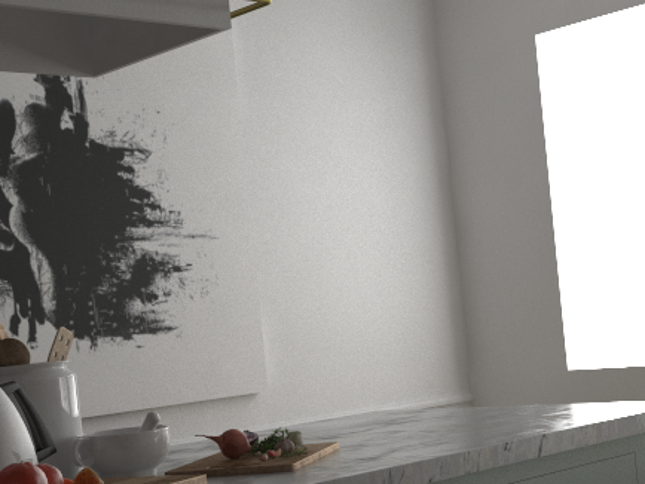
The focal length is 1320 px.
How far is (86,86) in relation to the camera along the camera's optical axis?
4.05 metres

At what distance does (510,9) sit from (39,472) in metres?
3.86

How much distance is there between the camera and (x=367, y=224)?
16.3 feet

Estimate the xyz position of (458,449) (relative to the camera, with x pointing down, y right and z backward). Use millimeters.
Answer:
(338, 221, -2150)

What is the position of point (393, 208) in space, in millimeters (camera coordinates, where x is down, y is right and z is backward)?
(-124, 265, -5097)

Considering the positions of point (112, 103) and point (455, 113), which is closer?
point (112, 103)

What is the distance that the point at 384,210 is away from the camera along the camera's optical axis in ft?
16.6

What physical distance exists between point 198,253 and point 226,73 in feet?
2.08

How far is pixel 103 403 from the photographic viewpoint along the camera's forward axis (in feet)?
12.9

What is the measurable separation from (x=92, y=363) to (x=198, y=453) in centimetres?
148

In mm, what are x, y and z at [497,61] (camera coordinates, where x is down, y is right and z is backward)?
(-684, 662, -5211)

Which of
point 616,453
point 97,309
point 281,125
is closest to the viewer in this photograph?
point 616,453

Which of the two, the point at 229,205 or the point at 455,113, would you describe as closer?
the point at 229,205

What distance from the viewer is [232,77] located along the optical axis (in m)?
4.51

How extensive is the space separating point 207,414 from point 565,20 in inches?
78.3

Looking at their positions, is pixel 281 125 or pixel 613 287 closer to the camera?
pixel 281 125

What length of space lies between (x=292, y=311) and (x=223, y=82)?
32.5 inches

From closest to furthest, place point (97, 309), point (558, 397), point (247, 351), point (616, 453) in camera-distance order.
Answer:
point (616, 453) < point (97, 309) < point (247, 351) < point (558, 397)

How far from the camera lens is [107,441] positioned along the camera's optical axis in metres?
2.12

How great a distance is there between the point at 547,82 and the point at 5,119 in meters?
2.20

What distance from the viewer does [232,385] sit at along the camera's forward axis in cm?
434

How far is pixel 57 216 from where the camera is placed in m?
3.91

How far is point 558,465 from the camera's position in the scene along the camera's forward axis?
245 cm
